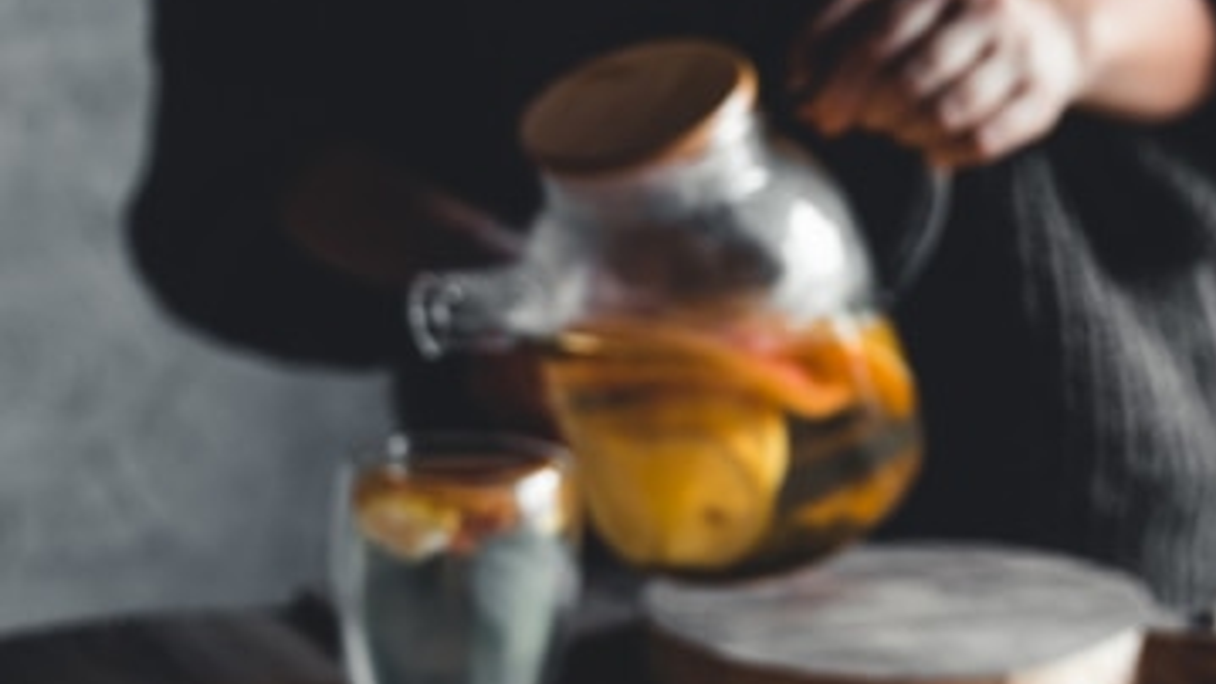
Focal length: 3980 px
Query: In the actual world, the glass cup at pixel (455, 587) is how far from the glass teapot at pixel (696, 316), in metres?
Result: 0.133 m
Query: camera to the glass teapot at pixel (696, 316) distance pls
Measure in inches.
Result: 56.6 in
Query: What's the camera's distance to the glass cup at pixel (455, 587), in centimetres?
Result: 140.6 cm
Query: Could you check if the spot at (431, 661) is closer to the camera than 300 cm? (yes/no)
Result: Yes
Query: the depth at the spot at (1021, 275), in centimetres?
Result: 179.8 cm
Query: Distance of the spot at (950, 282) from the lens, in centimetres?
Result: 182.1 cm
